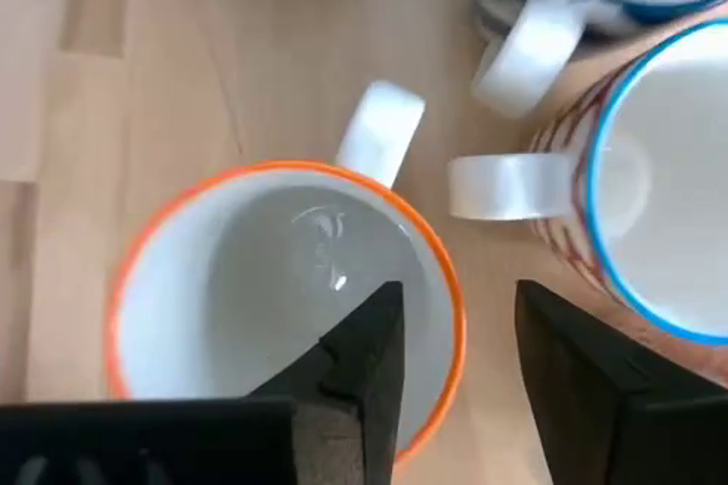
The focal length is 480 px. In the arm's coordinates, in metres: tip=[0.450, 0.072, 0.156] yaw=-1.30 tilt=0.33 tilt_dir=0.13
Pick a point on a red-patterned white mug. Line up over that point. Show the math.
Red-patterned white mug: at (716, 107)
Spot straight below the gripper: (423, 244)
Gap right in the picture ≈ 0.069 m
Gap up in the picture ≈ 0.049 m
Picture right, in the arm's axes = (cos(yaw), sin(yaw)) = (cos(-1.30), sin(-1.30)) = (0.267, -0.964)
Picture up, in the arm's axes = (-sin(yaw), cos(yaw)) = (0.964, 0.267)
Move = gap right × picture right + gap up × picture up = 0.069 × (0.267, -0.964) + 0.049 × (0.964, 0.267) = (0.066, -0.053) m
Target = tip + move = (0.450, 0.072) + (0.066, -0.053) = (0.516, 0.019) m
Length of the move = √(0.066² + (-0.053)²) = 0.085 m
Lined up to begin with (within 0.02 m)? 0.085 ≥ 0.02, so no
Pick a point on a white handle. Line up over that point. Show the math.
White handle: at (523, 64)
Spot straight below the gripper: (423, 244)
Gap right in the picture ≈ 0.018 m
Gap up in the picture ≈ 0.060 m
Picture right, in the arm's axes = (cos(yaw), sin(yaw)) = (cos(-1.30), sin(-1.30)) = (0.267, -0.964)
Picture up, in the arm's axes = (-sin(yaw), cos(yaw)) = (0.964, 0.267)
Move = gap right × picture right + gap up × picture up = 0.018 × (0.267, -0.964) + 0.060 × (0.964, 0.267) = (0.063, -0.001) m
Target = tip + move = (0.450, 0.072) + (0.063, -0.001) = (0.513, 0.071) m
Length of the move = √(0.063² + (-0.001)²) = 0.063 m
Lined up to begin with (within 0.02 m)? 0.063 ≥ 0.02, so no
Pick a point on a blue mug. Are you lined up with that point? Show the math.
Blue mug: at (565, 3)
Spot straight below the gripper: (423, 244)
Gap right in the picture ≈ 0.028 m
Gap up in the picture ≈ 0.074 m
Picture right, in the arm's axes = (cos(yaw), sin(yaw)) = (cos(-1.30), sin(-1.30)) = (0.267, -0.964)
Picture up, in the arm's axes = (-sin(yaw), cos(yaw)) = (0.964, 0.267)
Move = gap right × picture right + gap up × picture up = 0.028 × (0.267, -0.964) + 0.074 × (0.964, 0.267) = (0.079, -0.007) m
Target = tip + move = (0.450, 0.072) + (0.079, -0.007) = (0.529, 0.065) m
Length of the move = √(0.079² + (-0.007)²) = 0.079 m
Lined up (within 0.02 m)? 0.079 ≥ 0.02, so no
